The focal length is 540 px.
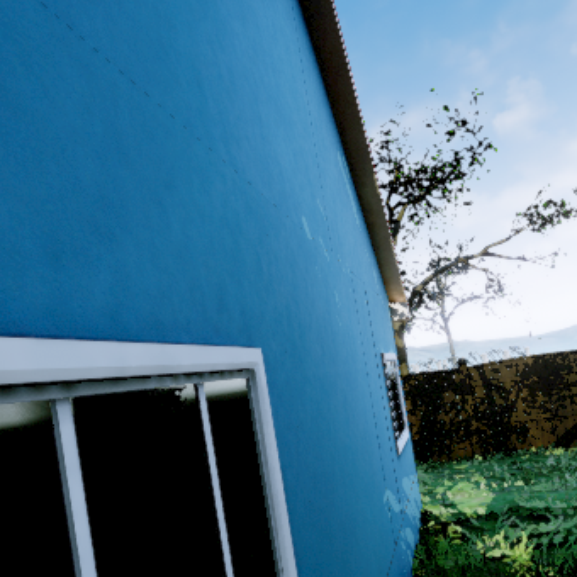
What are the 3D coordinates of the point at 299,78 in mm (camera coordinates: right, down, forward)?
(84, -1790, 5127)

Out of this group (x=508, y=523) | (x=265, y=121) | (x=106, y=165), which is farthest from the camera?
(x=508, y=523)

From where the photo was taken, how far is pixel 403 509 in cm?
665

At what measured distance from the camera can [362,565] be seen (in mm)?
3817

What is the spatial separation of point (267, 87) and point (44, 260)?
2882mm

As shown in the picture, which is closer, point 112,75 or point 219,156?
point 112,75

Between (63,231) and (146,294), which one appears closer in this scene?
(63,231)

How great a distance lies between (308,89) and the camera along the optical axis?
5.48 metres

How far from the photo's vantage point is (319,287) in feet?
14.0

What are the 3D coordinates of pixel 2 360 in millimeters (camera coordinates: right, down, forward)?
(-563, 145, 1042)

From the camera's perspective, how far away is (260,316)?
2725mm

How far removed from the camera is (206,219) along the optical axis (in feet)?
7.57

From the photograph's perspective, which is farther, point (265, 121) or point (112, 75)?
point (265, 121)

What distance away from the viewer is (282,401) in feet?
9.13

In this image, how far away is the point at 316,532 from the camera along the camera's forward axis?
289 centimetres

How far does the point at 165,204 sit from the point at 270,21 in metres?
2.94

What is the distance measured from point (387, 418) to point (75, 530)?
6.04 m

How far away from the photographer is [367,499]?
4.49m

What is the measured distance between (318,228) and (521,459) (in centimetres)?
1056

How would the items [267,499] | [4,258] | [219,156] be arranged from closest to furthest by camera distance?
[4,258]
[267,499]
[219,156]

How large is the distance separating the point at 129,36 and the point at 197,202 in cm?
60

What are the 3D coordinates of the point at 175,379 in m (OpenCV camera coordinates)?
(-0.38, 0.31, 1.76)

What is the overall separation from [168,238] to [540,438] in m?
13.7
